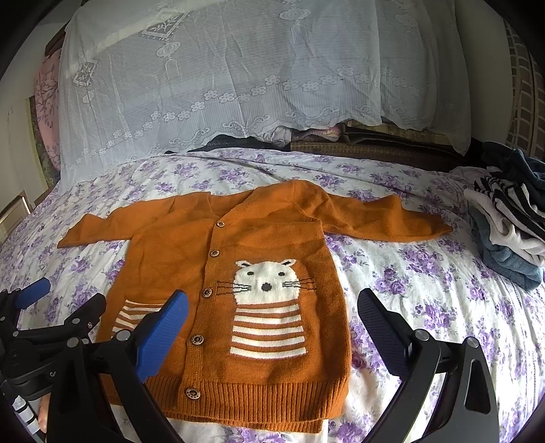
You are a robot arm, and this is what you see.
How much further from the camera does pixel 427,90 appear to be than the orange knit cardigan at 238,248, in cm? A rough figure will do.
It's 16 centimeters farther away.
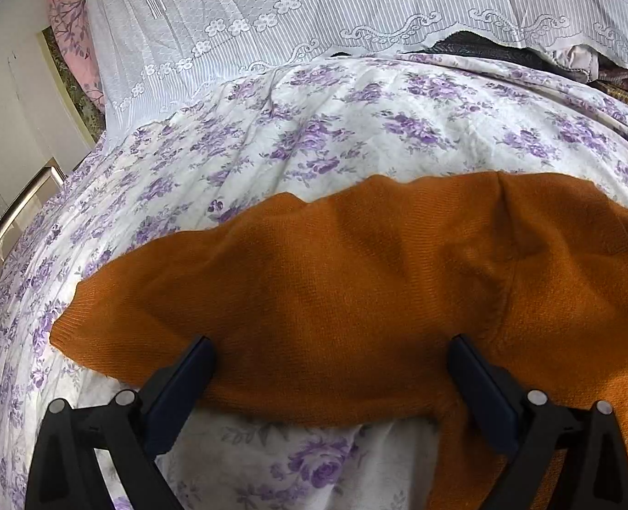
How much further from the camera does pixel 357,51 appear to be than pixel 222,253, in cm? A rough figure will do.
It's 28 centimeters farther away.
